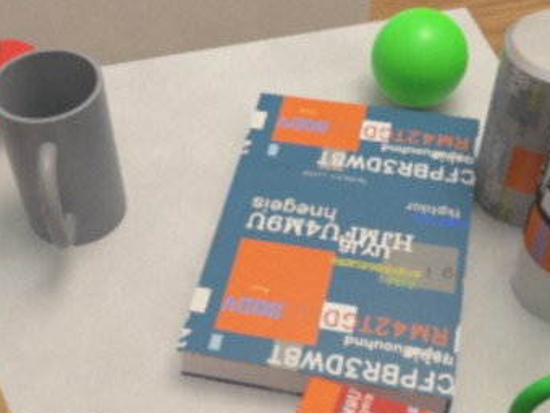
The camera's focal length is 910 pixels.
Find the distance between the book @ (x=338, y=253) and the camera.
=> Somewhere near 53.4 cm.
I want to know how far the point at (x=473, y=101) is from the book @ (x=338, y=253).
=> Around 19.3 cm.
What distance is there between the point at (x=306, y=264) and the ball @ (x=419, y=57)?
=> I get 17.2 cm.
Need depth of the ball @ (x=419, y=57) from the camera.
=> It's 60.9 cm away.
